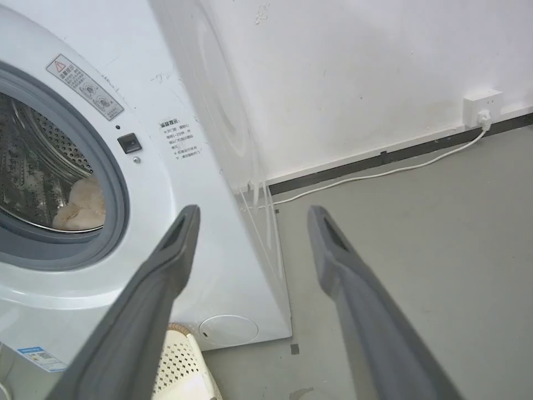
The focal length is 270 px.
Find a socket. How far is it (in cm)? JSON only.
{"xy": [483, 100], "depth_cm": 76.9}
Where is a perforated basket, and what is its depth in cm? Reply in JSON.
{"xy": [184, 382], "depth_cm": 54.7}
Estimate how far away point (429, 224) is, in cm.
67.1
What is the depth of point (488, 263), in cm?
54.7
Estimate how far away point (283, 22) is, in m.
0.697
